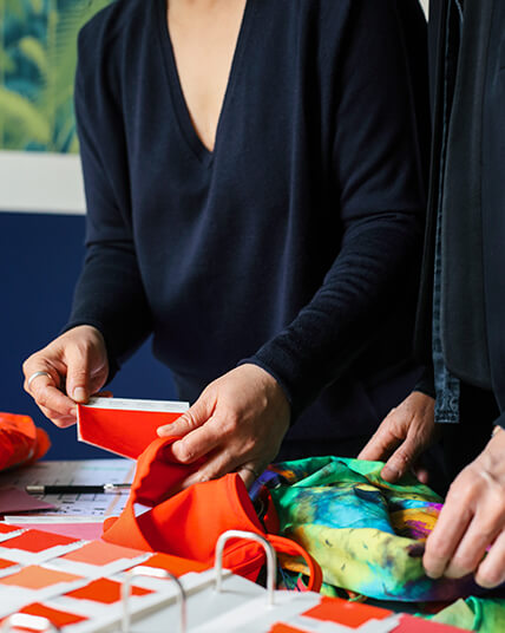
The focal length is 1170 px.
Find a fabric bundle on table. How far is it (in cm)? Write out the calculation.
Position in the image: (361, 528)
Opposite edges: (271, 467), (467, 594)
Apparent size = √((467 - 271)² + (594 - 467)²) = 234 px
Actual size ≈ 25.7 cm
Depth = focal length · actual size / apparent size = 1170 · 25.7 / 234 = 128.5 cm
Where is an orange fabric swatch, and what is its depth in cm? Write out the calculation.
Position in the image: (192, 517)
Opposite edges: (131, 491), (320, 569)
Apparent size = √((320 - 131)² + (569 - 491)²) = 204 px
Actual size ≈ 22.4 cm
Depth = focal length · actual size / apparent size = 1170 · 22.4 / 204 = 128.5 cm
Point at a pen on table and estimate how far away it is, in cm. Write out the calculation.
Position in the image: (78, 489)
Opposite edges: (25, 489), (130, 488)
Apparent size = √((130 - 25)² + (489 - 488)²) = 105 px
Actual size ≈ 14.6 cm
Depth = focal length · actual size / apparent size = 1170 · 14.6 / 105 = 162.7 cm
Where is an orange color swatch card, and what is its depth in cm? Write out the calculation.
Position in the image: (125, 423)
Opposite edges: (78, 429), (187, 409)
Apparent size = √((187 - 78)² + (429 - 409)²) = 111 px
Actual size ≈ 14.0 cm
Depth = focal length · actual size / apparent size = 1170 · 14.0 / 111 = 147.6 cm
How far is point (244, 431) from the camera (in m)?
1.411
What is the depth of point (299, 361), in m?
1.503
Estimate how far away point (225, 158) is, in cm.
179.3
